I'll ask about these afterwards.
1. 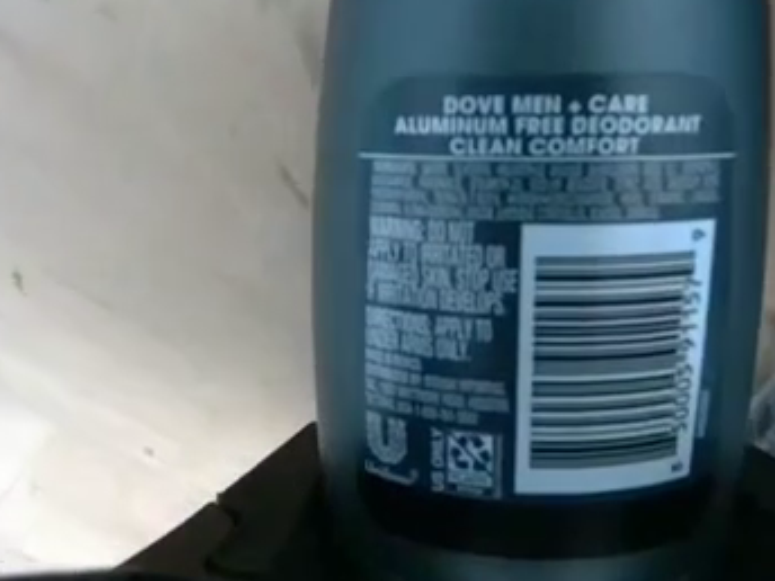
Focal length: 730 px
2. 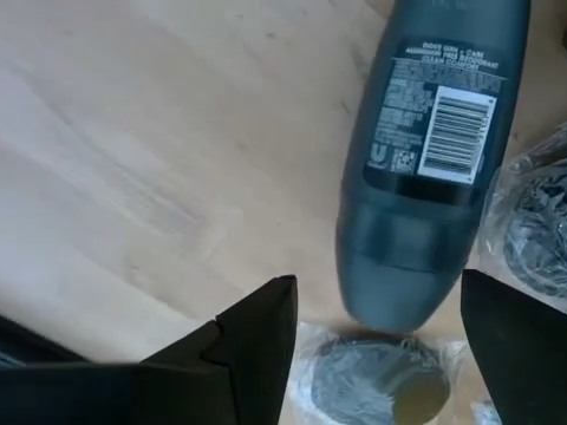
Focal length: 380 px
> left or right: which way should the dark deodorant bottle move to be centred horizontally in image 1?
Left.
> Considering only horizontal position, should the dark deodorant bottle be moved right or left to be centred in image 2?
Left.
